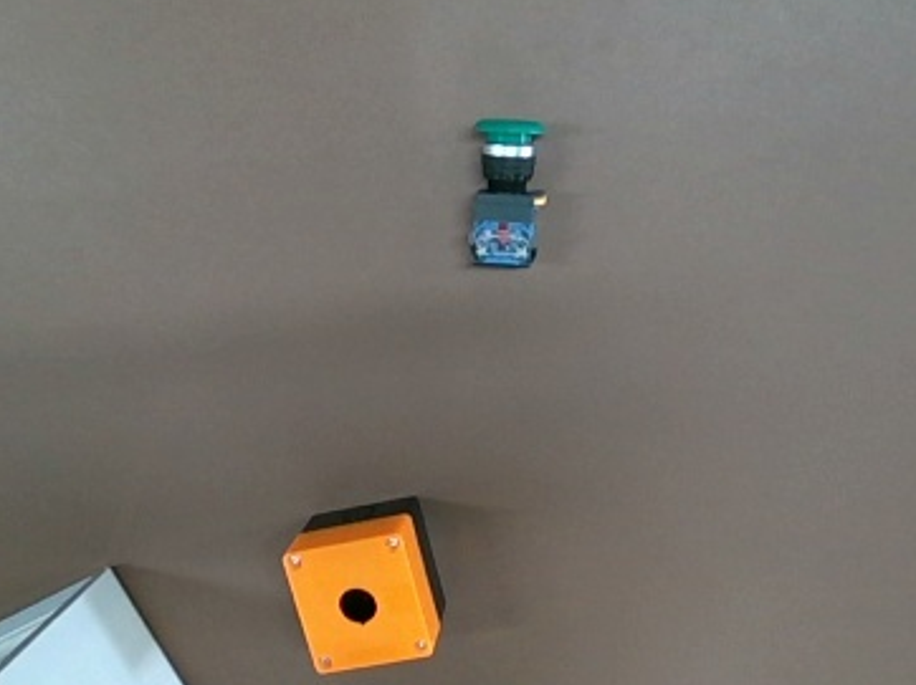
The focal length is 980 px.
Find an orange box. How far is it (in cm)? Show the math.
Location: (360, 569)
Edge pixels: (296, 602), (435, 573)
Span in pixels = sqrt((435 - 296)**2 + (602 - 573)**2) = 142 px
Physical span ~ 8.1 cm
Depth = focal length * physical span / span in pixels = 980 * 8.1 / 142 = 55.9 cm
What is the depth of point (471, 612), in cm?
62.0
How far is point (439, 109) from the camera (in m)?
0.544
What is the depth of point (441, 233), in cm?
56.2
